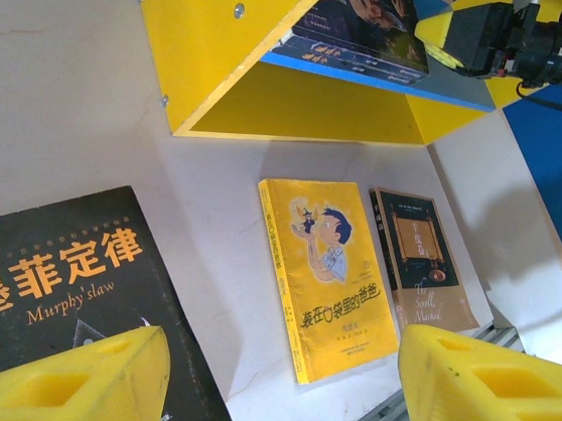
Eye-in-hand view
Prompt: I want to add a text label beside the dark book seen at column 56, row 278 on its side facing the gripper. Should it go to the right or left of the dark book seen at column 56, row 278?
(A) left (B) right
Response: B

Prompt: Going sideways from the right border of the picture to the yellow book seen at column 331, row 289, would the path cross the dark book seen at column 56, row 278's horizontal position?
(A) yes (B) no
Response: B

